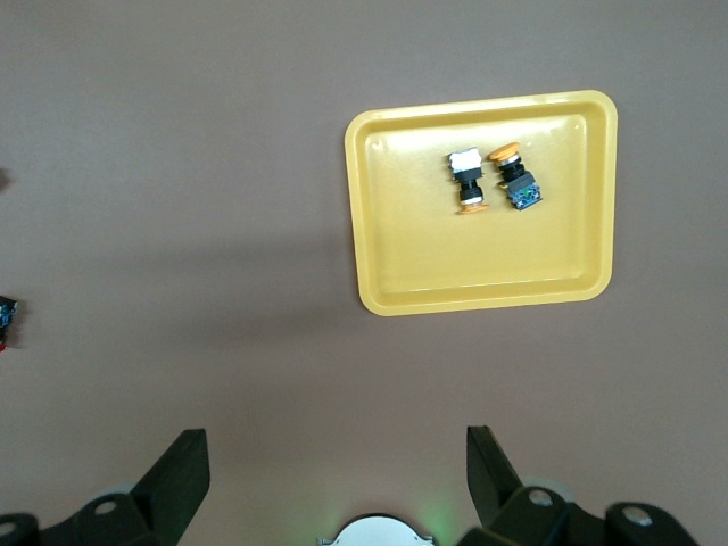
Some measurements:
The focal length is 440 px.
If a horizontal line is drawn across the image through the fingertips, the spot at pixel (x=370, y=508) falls below it.
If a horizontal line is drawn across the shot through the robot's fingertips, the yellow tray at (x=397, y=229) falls above it.
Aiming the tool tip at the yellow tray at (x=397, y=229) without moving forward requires 0.06 meters right and 0.07 meters up.
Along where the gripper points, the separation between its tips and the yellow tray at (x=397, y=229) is 0.44 meters.
